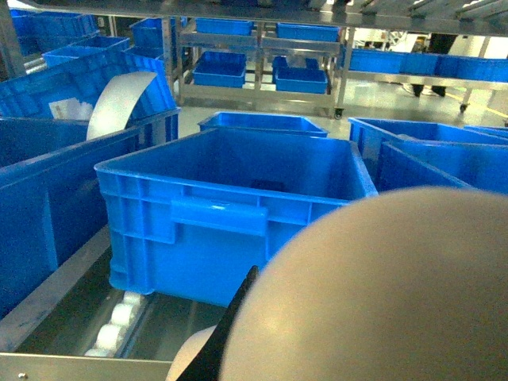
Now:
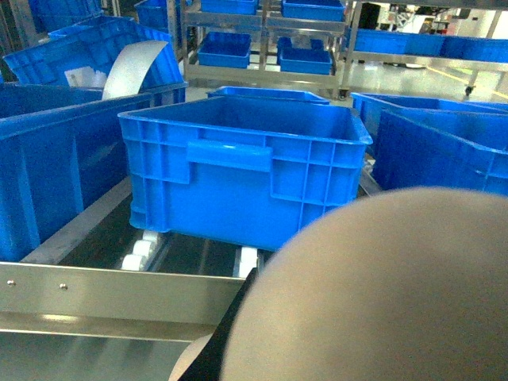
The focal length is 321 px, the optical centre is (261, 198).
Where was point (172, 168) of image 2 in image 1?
[155, 226]
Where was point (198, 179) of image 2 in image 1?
[184, 239]
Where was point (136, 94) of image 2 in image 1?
[123, 129]
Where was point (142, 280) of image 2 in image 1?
[114, 366]
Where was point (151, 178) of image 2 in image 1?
[131, 236]
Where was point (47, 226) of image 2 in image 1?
[12, 292]
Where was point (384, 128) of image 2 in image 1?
[385, 162]
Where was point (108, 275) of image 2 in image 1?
[74, 362]
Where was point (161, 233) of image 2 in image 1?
[144, 295]
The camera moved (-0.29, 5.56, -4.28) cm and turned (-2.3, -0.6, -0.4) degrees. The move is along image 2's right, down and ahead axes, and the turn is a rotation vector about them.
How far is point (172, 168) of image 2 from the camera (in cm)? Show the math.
Match in image 1: (155, 226)
Lens distortion: small
Corrected for the turn = (155, 226) rotated by (2.3, 0.6, 0.4) degrees = (159, 212)
Parallax in y = 212 - 168 = 44 px
Pixels from centre = 212 - 198 = 14 px
Depth = (focal length * move down - pixels from centre * move ahead) / parallax = (321 * 5.56 - 14 * (-4.28)) / 44 = (1784.76 - (-59.92)) / 44 = 1844.68 / 44 = 41.9 cm
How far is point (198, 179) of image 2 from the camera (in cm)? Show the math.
Match in image 1: (184, 239)
Lens distortion: small
Corrected for the turn = (184, 239) rotated by (2.3, 0.6, 0.4) degrees = (188, 225)
Parallax in y = 225 - 179 = 46 px
Pixels from centre = 225 - 198 = 27 px
Depth = (focal length * move down - pixels from centre * move ahead) / parallax = (321 * 5.56 - 27 * (-4.28)) / 46 = (1784.76 - (-115.56)) / 46 = 1900.32 / 46 = 41.3 cm
